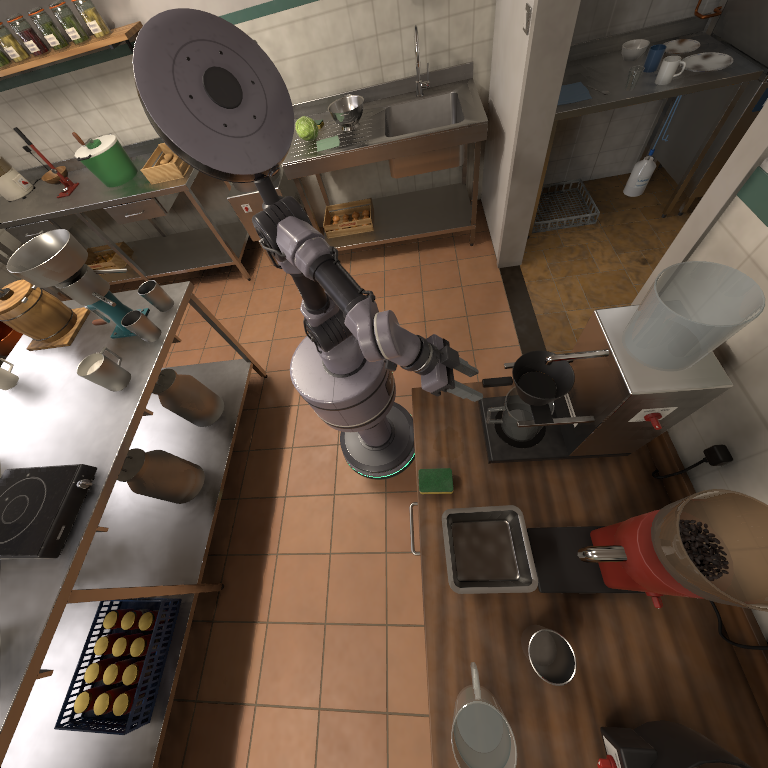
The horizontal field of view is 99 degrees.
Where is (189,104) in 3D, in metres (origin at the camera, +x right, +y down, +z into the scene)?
(-0.343, -0.493, 0.572)

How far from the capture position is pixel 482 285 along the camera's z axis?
2.446 m

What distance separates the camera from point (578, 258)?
240.8 centimetres

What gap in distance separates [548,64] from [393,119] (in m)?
1.140

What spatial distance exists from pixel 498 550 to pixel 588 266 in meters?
2.320

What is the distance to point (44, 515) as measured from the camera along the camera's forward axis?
1046 millimetres

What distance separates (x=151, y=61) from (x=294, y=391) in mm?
1843

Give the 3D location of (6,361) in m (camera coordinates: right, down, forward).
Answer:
(-1.738, -0.104, 1.494)

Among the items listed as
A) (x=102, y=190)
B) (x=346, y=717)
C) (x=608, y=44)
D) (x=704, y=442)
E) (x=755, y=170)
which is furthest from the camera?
(x=102, y=190)

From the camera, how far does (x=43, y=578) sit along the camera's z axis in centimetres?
101.0

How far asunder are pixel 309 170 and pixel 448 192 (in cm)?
123.8

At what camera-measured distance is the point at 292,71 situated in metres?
2.204

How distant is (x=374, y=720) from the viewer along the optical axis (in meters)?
1.362

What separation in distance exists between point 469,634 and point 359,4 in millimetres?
3116

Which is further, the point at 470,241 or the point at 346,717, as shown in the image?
the point at 470,241

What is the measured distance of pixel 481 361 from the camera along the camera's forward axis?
212.3 cm

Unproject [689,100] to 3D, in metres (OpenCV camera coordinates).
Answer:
(2.077, -1.927, 2.206)

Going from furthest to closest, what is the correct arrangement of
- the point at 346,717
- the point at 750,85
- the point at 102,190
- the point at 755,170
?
the point at 102,190
the point at 750,85
the point at 346,717
the point at 755,170

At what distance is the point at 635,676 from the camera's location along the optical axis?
0.675 meters

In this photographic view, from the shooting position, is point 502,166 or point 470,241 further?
point 470,241

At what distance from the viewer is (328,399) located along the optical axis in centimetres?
104.1

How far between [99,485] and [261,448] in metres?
0.980

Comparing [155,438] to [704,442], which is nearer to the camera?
[704,442]
